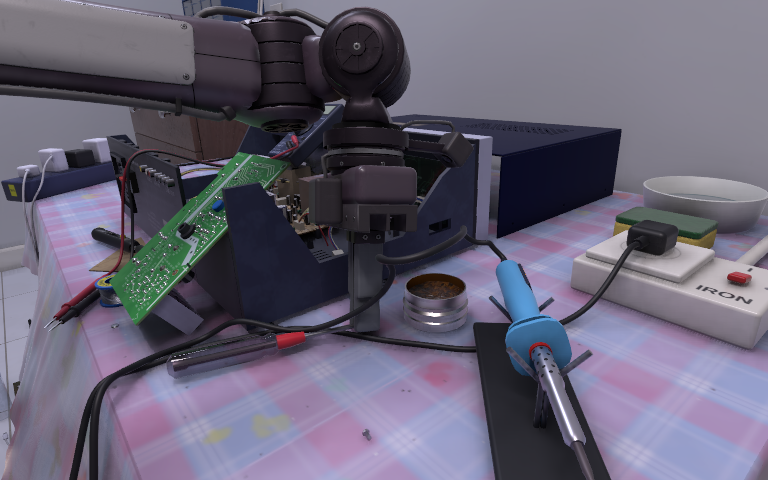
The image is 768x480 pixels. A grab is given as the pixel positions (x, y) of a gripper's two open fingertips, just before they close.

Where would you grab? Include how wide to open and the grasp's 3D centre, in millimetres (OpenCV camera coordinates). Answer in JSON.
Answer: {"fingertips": [[389, 313], [480, 319]], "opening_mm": 80, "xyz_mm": [44, 67, 402]}

